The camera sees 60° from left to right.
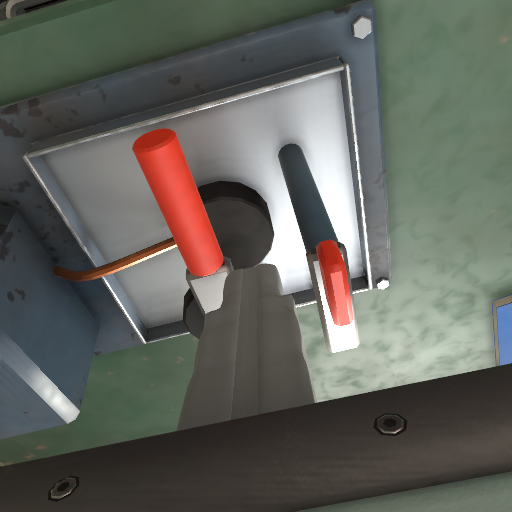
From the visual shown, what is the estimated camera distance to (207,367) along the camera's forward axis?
0.372 ft

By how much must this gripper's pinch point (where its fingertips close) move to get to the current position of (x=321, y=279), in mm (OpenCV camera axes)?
(40, -1, 90)

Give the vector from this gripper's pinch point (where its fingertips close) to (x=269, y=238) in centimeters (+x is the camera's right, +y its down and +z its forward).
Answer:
(1.2, -3.1, 22.1)

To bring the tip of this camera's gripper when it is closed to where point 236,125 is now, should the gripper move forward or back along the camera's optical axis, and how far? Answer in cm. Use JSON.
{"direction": "forward", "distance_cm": 18.3}

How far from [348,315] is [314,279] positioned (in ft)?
0.106

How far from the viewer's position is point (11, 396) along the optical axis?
0.371 m

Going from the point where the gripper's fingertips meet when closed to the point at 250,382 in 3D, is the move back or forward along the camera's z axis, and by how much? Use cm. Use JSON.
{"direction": "back", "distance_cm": 8.2}

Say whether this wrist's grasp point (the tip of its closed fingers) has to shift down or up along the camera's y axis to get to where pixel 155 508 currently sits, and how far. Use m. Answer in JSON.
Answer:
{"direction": "down", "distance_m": 0.019}

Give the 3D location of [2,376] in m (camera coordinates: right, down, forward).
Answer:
(-0.202, 0.096, 0.354)

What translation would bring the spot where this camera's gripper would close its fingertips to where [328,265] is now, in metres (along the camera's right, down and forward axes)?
(0.038, -0.010, 0.051)

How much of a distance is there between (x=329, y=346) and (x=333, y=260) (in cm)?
10.3

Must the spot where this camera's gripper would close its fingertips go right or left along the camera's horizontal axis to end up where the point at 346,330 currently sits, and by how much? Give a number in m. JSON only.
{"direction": "right", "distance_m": 0.062}

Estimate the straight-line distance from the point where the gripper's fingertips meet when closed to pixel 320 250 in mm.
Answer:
75

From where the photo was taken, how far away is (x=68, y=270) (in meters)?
0.419

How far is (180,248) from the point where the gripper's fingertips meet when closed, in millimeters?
95

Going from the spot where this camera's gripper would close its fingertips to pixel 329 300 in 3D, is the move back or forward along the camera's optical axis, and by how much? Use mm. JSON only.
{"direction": "forward", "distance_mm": 68}

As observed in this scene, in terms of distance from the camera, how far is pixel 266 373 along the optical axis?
103mm

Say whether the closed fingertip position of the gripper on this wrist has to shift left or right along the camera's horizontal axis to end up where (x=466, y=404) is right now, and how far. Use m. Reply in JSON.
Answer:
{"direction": "right", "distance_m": 0.030}

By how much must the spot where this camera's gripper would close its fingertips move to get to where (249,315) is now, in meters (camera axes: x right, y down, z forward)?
(-0.002, 0.003, -0.047)
